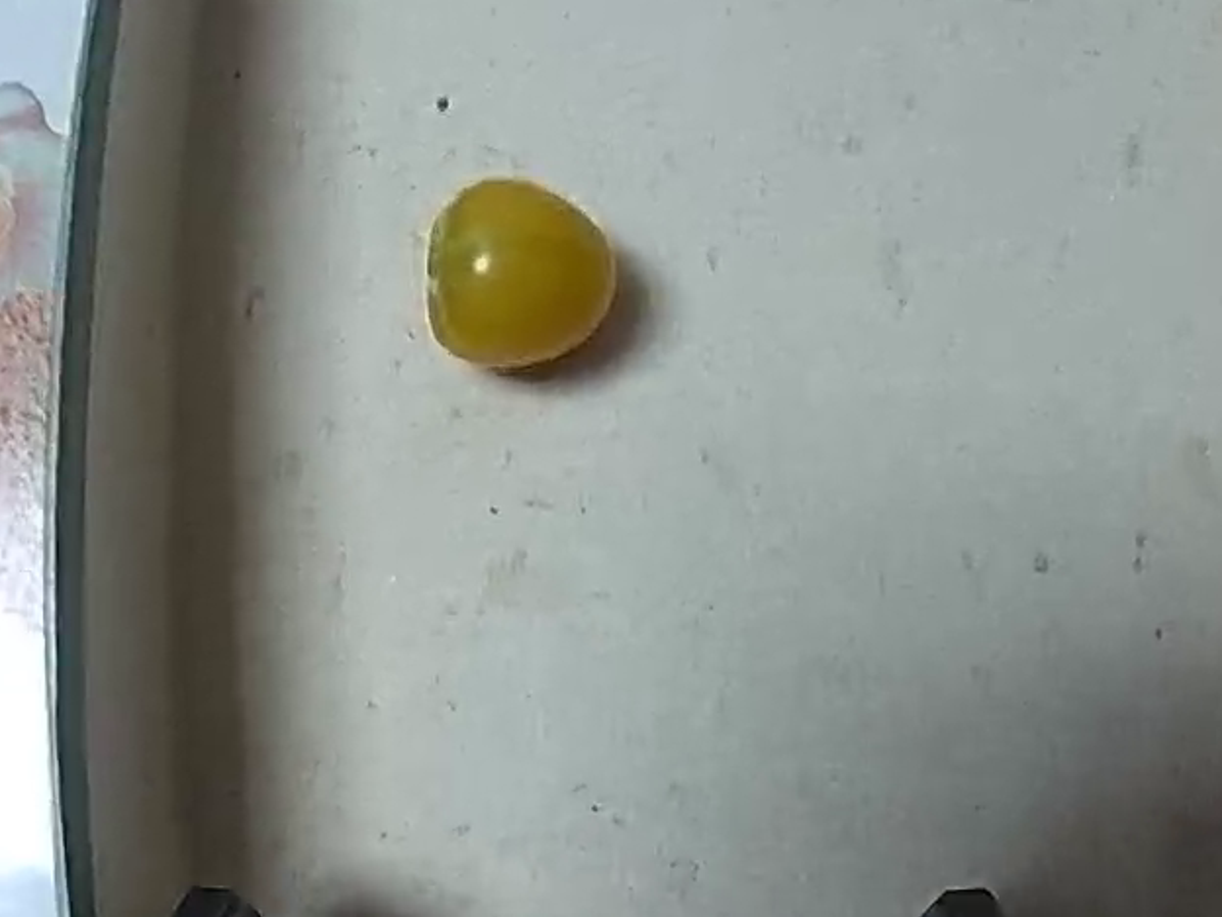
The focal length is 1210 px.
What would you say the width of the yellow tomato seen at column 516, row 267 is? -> 22 mm.
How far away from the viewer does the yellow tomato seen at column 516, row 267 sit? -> 130 mm.
